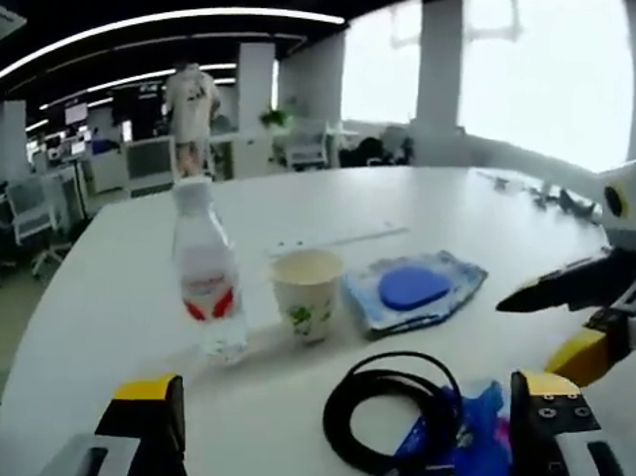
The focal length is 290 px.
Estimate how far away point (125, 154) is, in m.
1.638
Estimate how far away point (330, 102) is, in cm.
430.9
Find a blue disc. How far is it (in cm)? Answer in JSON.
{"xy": [410, 287], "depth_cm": 37.2}
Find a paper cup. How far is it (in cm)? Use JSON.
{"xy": [305, 275], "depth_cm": 28.7}
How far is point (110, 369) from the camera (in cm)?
21.9
